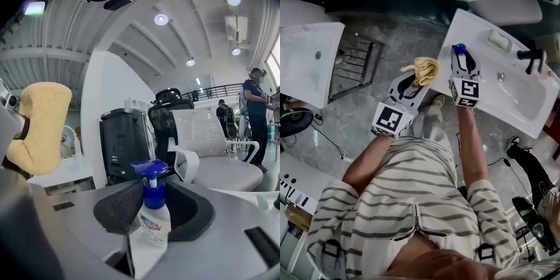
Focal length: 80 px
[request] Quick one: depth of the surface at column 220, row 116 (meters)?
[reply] roughly 1.57 meters
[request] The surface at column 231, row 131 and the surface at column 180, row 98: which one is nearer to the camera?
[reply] the surface at column 180, row 98
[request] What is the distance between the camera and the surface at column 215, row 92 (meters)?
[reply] roughly 3.24 meters
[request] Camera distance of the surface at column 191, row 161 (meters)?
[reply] roughly 0.27 meters
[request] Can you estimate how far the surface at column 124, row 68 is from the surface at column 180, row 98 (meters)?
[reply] roughly 2.76 meters
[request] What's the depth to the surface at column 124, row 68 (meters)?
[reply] roughly 2.33 meters
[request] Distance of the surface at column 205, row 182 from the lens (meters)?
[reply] roughly 0.26 meters
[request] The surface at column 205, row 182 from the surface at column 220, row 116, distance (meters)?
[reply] roughly 2.45 meters
